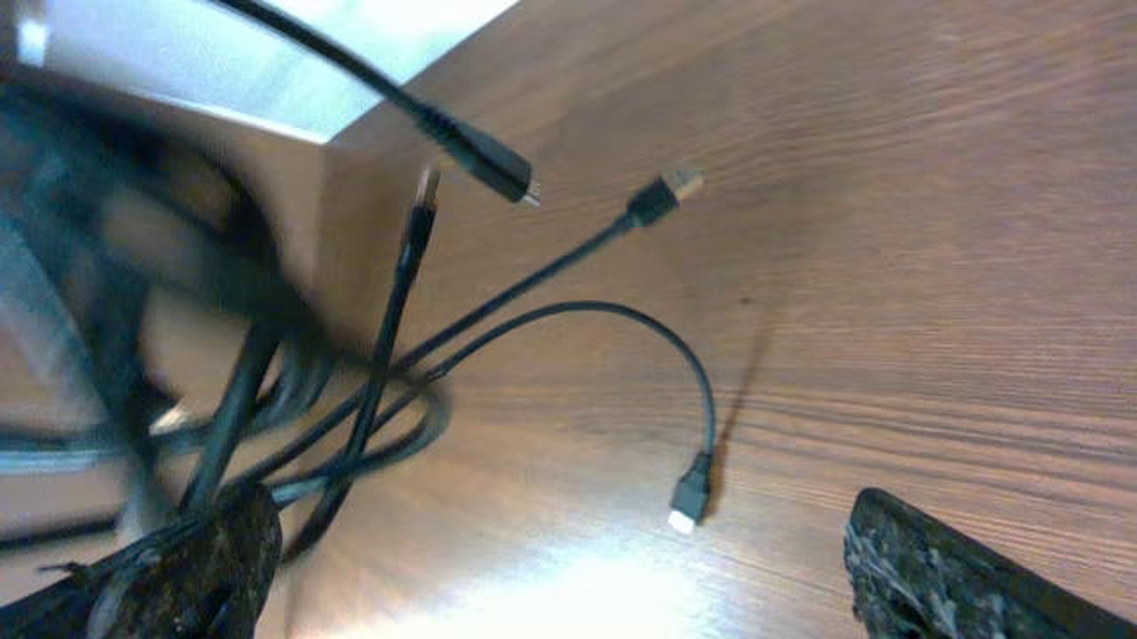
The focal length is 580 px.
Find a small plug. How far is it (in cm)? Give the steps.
Position in the image: (693, 489)
Opposite edges: (682, 533), (702, 453)
Size in pixels = √((702 − 682)² + (533 − 453)²) = 82 px
Actual size ≈ 5.5 cm
Distance = focal length × actual size ÷ size in pixels = 580 × 5.5 ÷ 82 = 38.9 cm
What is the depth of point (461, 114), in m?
0.65
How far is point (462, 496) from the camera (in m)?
0.57
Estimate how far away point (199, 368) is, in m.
0.85
